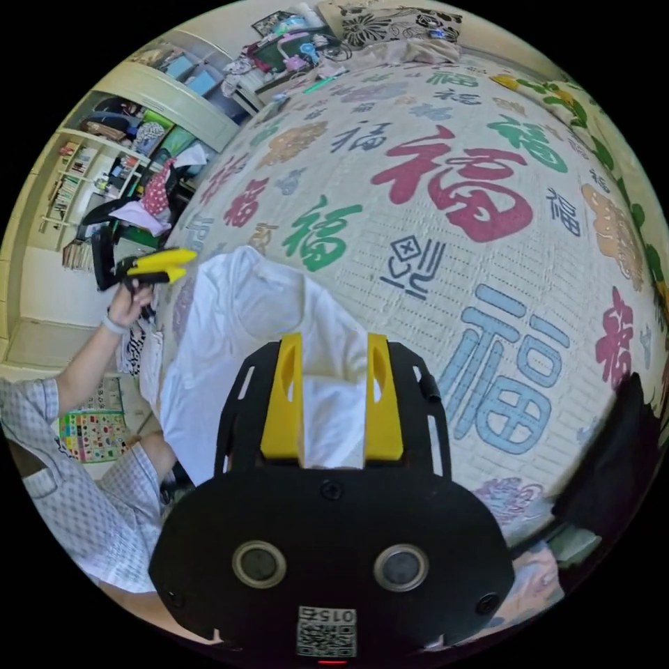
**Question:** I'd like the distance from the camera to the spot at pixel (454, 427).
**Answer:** 14.4 cm

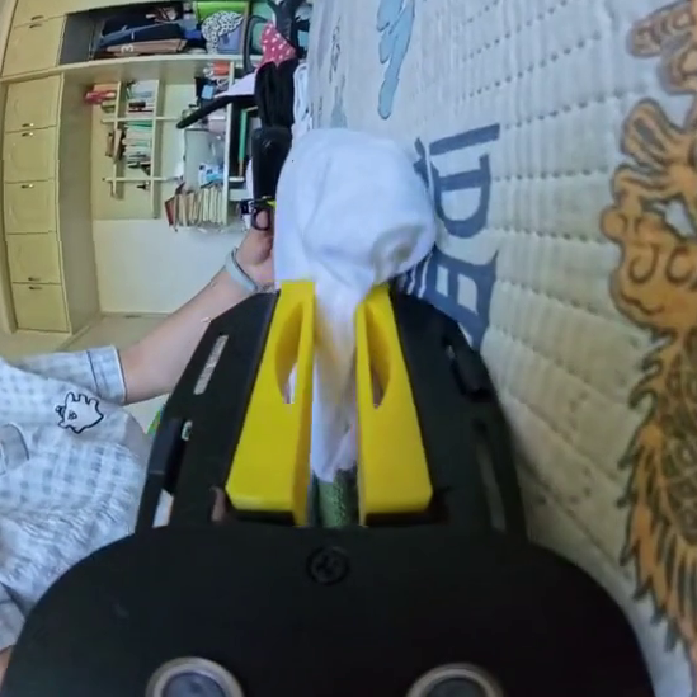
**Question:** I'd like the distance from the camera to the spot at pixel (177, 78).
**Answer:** 186.2 cm

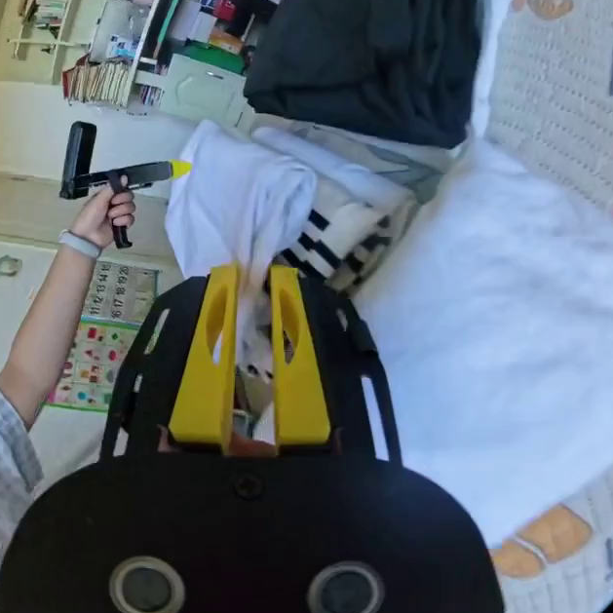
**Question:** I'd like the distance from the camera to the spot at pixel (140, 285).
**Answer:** 138.6 cm

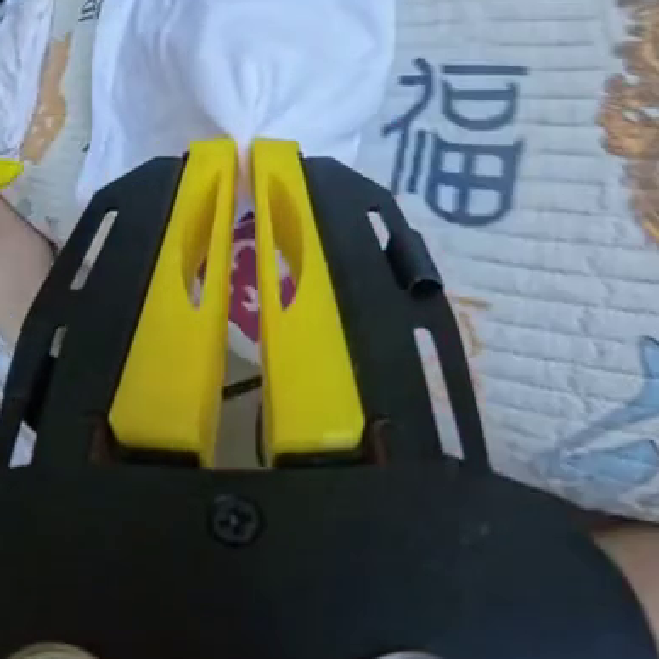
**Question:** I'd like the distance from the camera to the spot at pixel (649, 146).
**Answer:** 16.8 cm

